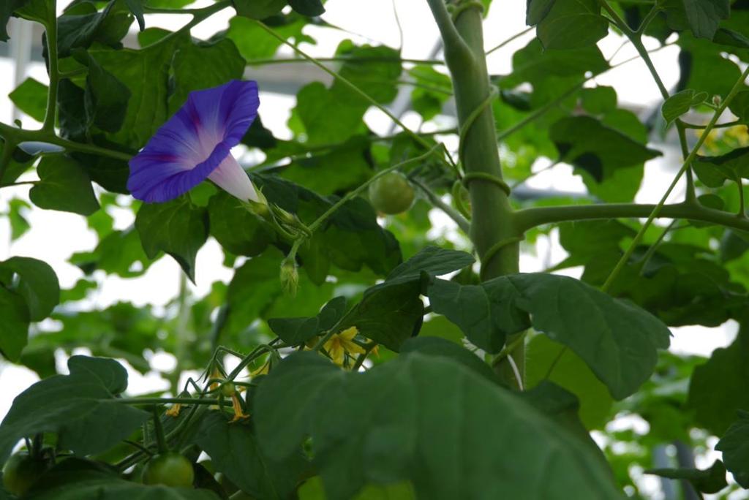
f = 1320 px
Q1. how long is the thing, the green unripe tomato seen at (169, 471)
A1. close to 0.8 in

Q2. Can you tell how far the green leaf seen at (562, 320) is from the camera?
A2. Approximately 20.8 in.

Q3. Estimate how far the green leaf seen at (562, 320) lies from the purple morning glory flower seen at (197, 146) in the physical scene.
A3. Best guess: 7.7 in.

